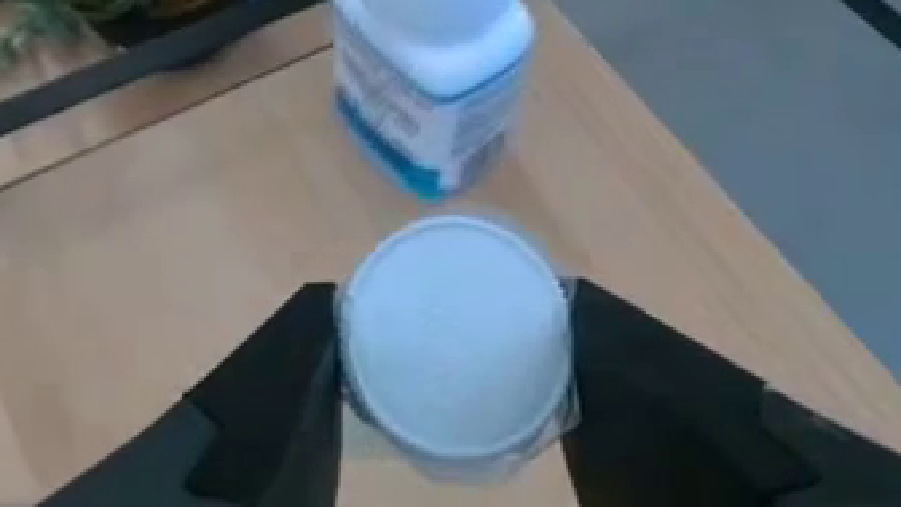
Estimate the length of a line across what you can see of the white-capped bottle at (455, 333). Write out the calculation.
Actual size ≈ 2.7 cm
Edge pixels: (449, 214), (463, 474)
Size in the image = √((463 - 449)² + (474 - 214)²) = 260 px
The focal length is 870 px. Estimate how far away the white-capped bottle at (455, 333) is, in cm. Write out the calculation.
Distance = focal length · actual size / size in the image = 870 · 2.7 / 260 = 9.0 cm
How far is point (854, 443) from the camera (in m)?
0.07
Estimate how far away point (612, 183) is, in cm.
26.1
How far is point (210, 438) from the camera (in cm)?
6.6
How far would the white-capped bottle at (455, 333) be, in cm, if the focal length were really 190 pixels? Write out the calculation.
Distance = focal length · actual size / size in the image = 190 · 2.7 / 260 = 2.0 cm
